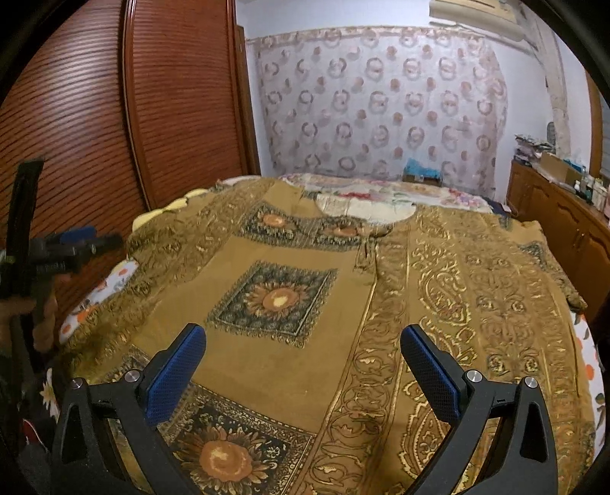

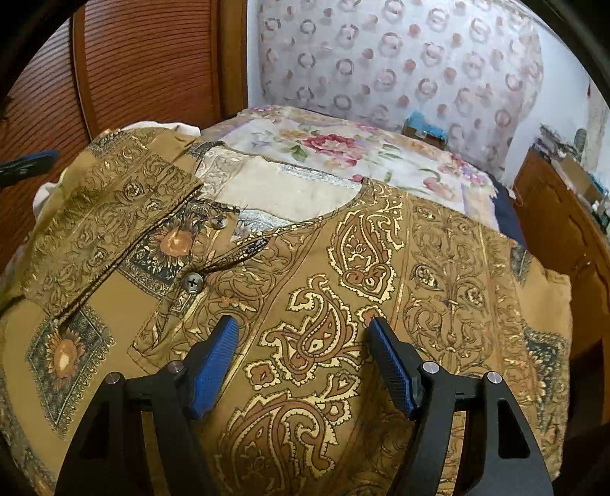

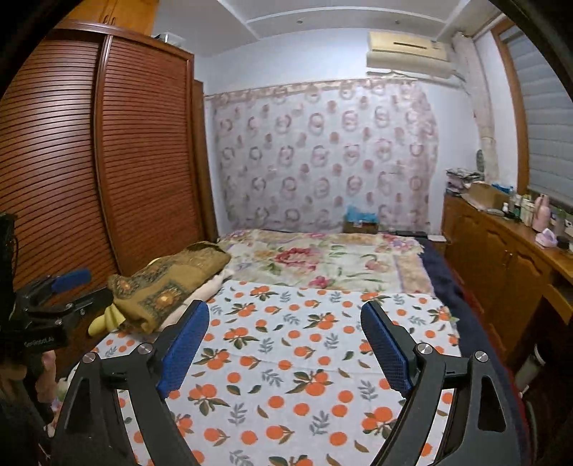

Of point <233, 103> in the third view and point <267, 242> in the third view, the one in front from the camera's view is point <267, 242> in the third view.
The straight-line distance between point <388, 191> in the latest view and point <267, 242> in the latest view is 49.4 inches.
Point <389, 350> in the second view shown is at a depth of 3.2 inches.
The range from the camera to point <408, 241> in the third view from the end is 12.7 inches.
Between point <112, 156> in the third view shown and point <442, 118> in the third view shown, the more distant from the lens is point <442, 118> in the third view shown.
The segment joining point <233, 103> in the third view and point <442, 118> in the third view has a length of 81.9 inches.
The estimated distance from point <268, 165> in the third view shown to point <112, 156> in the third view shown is 62.1 inches.
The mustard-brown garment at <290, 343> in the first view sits 8.1 inches from the camera.
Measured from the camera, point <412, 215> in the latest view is 74.5 inches away.
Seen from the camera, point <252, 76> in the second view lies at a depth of 64.0 inches.
